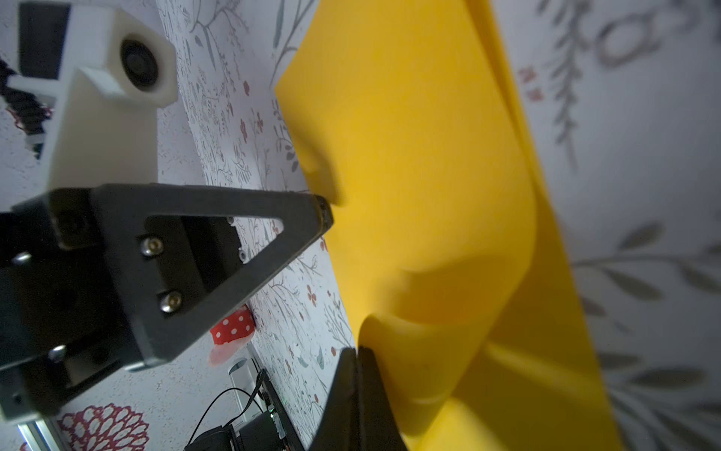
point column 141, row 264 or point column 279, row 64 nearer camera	Point column 141, row 264
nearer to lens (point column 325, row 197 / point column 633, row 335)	Point column 633, row 335
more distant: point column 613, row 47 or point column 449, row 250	Point column 449, row 250
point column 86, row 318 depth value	8.9 centimeters
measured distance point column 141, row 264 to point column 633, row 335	13.7 centimeters
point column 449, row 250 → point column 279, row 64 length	11.7 centimeters
